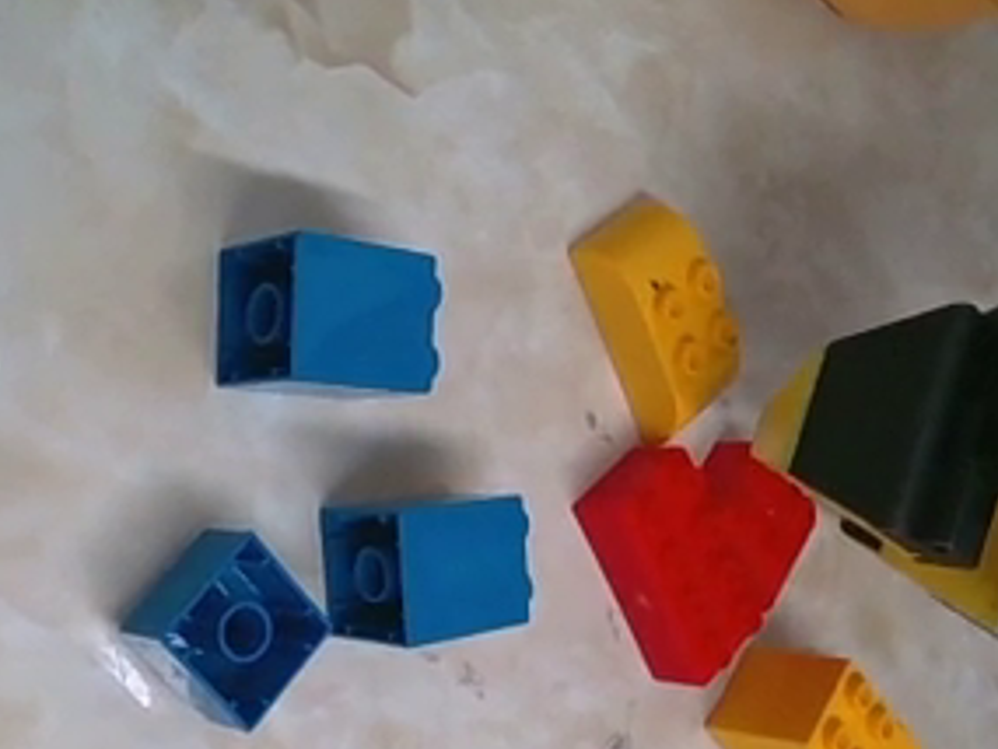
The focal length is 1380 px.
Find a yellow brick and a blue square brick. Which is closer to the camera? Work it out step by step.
Yellow brick: pixel (646, 267), depth ~ 37.5 cm
Blue square brick: pixel (232, 628), depth ~ 30.3 cm
Comparison: 30.3 < 37.5
Closer: blue square brick
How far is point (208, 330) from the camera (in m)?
0.313
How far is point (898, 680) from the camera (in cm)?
49.1
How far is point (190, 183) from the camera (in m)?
0.308
